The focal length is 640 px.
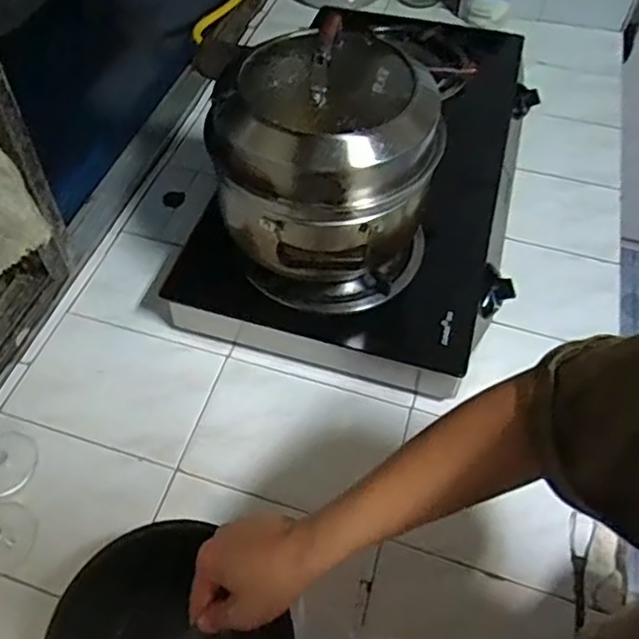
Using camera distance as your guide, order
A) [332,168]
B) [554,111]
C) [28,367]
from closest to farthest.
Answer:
1. [332,168]
2. [28,367]
3. [554,111]

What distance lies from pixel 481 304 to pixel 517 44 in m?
0.56

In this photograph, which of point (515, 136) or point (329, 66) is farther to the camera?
point (515, 136)

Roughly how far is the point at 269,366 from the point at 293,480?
142 millimetres

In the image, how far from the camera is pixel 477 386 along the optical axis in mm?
750

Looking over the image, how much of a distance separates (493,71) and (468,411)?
74.6cm

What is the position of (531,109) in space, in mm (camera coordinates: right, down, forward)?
(337, -336, 1021)

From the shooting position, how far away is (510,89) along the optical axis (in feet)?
3.31

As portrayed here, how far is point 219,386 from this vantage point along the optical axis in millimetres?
766

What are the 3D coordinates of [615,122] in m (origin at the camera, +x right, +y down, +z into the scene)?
(0.484, -0.325, 1.061)

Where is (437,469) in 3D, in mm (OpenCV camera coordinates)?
(78, 99, 440)

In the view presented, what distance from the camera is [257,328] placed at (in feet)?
2.40

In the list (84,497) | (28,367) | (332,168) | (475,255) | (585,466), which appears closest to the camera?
(585,466)

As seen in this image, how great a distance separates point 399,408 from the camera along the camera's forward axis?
751 mm

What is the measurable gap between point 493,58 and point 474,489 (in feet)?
2.67

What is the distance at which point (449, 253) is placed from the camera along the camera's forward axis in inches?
32.83

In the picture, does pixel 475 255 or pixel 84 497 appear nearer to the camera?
pixel 84 497

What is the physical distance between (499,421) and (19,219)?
1.702 ft

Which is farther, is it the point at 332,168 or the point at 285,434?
the point at 285,434

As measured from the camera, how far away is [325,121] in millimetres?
570

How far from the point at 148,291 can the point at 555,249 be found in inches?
21.82

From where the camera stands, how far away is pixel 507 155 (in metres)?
0.97

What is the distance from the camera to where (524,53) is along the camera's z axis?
1.09m
